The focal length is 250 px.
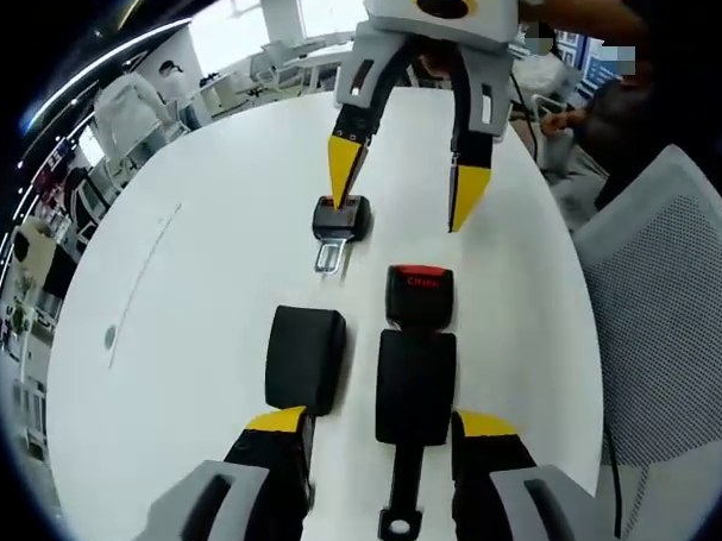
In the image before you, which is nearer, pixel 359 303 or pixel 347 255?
pixel 359 303

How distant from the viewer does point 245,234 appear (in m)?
0.276

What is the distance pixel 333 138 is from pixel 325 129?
308 mm

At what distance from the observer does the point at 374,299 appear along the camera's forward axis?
0.211 metres

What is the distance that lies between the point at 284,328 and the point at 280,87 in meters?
2.853

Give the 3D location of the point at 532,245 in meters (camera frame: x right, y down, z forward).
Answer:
(0.178, -0.030, 0.219)

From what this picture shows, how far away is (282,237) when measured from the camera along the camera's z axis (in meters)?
0.264

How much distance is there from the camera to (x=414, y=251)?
9.12 inches

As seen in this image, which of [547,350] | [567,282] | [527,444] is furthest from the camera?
[567,282]

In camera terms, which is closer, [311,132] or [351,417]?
[351,417]

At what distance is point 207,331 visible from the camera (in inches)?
8.49

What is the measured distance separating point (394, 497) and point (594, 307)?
28.0 cm

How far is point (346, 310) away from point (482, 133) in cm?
16.9

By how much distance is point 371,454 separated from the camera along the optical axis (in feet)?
0.475

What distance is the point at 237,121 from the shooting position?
1.773 feet

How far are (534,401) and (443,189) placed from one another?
0.240 m

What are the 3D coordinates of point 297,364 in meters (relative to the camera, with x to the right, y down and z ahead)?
(-0.044, 0.063, 0.160)

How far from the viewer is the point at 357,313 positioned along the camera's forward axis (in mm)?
206

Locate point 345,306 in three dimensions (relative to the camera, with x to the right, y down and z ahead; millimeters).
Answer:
(-13, 30, 211)

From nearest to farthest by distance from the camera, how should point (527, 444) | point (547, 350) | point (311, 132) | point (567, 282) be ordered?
point (527, 444), point (547, 350), point (567, 282), point (311, 132)

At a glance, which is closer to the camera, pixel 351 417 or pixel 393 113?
pixel 351 417

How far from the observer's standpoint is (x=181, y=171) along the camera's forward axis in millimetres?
441

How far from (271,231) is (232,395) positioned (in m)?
0.177
